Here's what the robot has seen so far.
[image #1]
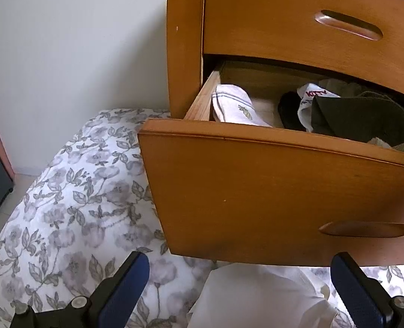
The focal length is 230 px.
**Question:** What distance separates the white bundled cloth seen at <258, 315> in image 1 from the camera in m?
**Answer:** 0.226 m.

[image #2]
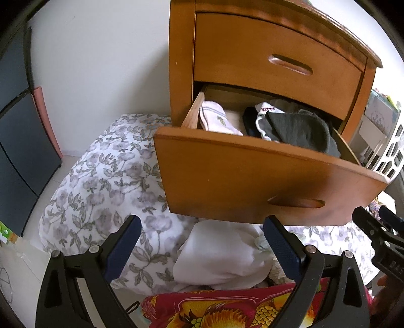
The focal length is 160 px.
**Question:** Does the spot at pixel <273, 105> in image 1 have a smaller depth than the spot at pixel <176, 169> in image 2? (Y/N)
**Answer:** N.

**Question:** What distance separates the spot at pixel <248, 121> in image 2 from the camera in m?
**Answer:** 0.323 m.

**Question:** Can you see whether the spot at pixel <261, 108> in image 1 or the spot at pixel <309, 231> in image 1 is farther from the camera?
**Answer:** The spot at pixel <261, 108> in image 1.

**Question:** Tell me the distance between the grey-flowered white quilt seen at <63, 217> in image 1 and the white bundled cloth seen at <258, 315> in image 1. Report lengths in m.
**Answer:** 0.419 m.

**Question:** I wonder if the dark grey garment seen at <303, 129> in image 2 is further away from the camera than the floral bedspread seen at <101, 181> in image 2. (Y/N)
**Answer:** N.

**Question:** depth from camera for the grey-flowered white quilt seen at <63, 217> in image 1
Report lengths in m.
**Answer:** 0.418 m.

